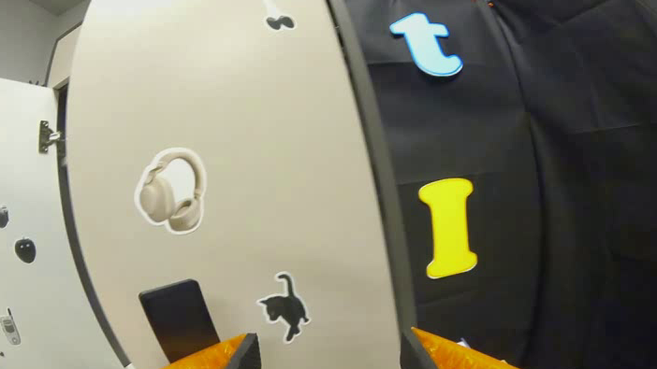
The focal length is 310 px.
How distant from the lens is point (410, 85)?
0.770 metres

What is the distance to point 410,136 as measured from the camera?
0.754 meters

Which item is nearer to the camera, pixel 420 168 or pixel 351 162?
pixel 351 162

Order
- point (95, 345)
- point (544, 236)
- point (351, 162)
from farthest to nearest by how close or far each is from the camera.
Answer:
point (544, 236), point (95, 345), point (351, 162)

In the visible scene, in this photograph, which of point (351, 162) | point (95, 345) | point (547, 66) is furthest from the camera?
point (547, 66)

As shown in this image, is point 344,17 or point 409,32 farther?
point 409,32

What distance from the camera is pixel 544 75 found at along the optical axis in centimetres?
68.6

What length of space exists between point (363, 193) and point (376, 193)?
22 millimetres

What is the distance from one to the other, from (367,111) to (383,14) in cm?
74.8

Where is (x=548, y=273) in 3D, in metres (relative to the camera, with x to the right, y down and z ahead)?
(0.711, 0.307, 0.724)

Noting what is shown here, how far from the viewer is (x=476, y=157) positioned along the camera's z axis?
0.764 m

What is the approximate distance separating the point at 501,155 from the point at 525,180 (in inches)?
4.91

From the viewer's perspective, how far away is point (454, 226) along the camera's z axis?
0.743 m

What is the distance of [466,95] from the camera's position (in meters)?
0.779

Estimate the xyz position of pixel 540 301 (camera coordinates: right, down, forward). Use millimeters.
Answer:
(716, 428, 739)

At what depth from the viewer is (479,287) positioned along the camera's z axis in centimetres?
74.0

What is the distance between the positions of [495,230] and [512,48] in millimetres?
708

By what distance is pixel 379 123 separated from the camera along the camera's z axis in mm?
297

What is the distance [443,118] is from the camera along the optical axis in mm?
767

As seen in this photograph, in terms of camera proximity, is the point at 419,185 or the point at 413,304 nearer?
the point at 413,304

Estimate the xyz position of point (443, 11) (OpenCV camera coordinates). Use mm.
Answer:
(397, -685, 814)

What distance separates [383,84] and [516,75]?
498mm

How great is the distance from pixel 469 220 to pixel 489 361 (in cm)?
73.7
